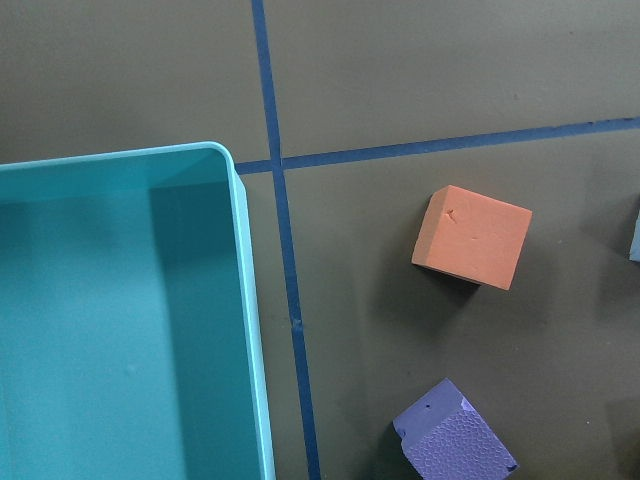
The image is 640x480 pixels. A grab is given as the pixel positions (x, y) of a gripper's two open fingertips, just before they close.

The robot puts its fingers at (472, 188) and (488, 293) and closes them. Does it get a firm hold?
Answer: Yes

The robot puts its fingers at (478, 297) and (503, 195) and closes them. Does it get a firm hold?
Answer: Yes

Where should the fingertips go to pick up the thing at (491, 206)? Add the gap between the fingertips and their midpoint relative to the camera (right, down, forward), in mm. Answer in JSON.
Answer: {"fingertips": [[437, 284], [465, 183]], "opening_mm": 82, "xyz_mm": [102, -7, 363]}

